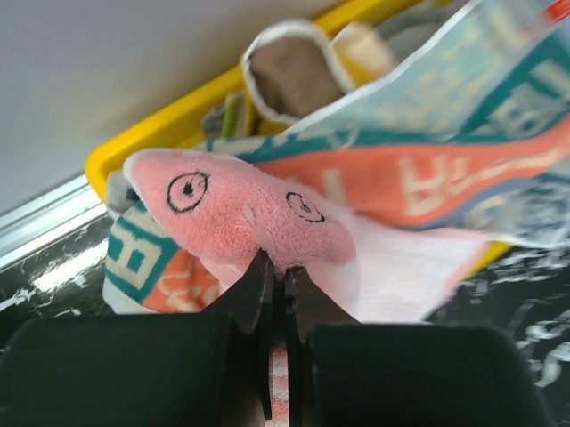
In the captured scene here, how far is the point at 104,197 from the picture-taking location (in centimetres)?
25.4

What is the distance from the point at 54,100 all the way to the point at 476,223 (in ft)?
0.97

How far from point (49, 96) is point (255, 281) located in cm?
17.7

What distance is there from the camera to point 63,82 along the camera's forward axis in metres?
0.19

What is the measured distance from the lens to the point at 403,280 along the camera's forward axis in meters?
0.25

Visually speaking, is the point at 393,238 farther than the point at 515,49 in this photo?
No

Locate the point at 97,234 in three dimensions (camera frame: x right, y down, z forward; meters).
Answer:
(-0.174, 0.016, 0.318)

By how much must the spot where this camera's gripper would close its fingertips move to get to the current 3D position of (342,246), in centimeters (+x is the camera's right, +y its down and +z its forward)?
(2.7, -0.6, 0.3)

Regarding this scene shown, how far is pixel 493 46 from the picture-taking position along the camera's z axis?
29.0 centimetres

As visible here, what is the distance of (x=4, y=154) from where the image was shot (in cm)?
22.6

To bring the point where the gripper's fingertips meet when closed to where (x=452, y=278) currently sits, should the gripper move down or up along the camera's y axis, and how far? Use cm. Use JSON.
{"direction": "down", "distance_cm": 2.8}

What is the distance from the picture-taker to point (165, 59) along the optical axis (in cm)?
21.9

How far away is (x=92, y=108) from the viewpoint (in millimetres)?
229

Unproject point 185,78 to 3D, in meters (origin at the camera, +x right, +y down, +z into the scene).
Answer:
(-0.075, -0.103, 0.258)

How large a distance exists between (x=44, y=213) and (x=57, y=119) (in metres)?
0.13

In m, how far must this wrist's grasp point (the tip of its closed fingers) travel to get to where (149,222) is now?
0.14

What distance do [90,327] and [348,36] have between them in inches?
11.41

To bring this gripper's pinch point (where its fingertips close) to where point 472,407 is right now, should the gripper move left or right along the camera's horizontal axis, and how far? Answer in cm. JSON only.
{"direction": "right", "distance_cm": 1.8}

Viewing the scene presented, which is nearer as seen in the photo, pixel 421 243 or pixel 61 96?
pixel 61 96

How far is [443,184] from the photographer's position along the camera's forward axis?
9.50 inches

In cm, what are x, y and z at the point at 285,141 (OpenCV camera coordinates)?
(-0.1, -4.9, 22.9)

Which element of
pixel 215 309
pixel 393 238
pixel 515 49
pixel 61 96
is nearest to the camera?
pixel 215 309

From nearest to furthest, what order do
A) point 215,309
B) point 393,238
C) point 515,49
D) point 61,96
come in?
1. point 215,309
2. point 61,96
3. point 393,238
4. point 515,49

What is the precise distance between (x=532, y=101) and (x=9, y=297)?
478 mm

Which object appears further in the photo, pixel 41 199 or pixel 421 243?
pixel 41 199

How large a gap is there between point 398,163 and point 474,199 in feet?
0.24

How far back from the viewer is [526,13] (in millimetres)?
290
